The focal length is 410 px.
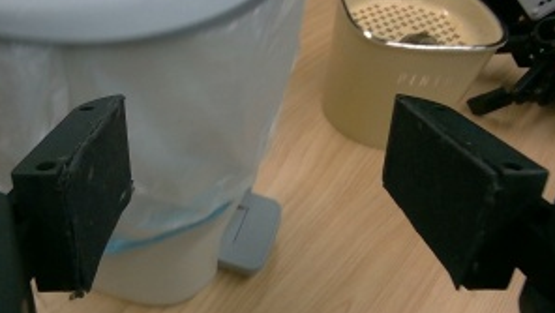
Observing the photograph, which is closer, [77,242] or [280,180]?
[77,242]

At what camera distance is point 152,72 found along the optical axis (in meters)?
0.136

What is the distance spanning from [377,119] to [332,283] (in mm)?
169

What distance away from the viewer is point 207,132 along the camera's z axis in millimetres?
165

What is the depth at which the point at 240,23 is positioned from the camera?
0.146 metres

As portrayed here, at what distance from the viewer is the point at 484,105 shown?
1.586 ft

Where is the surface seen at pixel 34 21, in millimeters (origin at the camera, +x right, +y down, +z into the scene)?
(-77, -43, 118)

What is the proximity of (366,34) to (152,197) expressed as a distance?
260 mm

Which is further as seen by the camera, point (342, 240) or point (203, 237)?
point (342, 240)

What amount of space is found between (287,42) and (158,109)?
84 millimetres

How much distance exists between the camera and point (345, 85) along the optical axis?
16.34 inches

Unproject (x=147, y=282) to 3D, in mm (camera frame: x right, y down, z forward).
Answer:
(-91, 88, 280)

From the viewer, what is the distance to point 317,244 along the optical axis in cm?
36.2

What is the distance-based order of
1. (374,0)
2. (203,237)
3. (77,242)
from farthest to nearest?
(374,0)
(203,237)
(77,242)

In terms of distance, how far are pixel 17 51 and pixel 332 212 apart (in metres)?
0.308

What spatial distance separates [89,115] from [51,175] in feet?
0.082

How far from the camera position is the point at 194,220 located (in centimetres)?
19.4

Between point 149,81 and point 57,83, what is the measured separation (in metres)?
0.031

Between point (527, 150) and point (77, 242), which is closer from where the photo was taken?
point (77, 242)

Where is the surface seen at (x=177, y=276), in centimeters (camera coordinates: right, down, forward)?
(-7.0, 8.3, 27.9)

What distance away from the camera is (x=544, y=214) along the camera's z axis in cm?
7.9

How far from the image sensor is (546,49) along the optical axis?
0.456 meters

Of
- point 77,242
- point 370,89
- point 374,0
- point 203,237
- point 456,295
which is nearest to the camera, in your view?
point 77,242
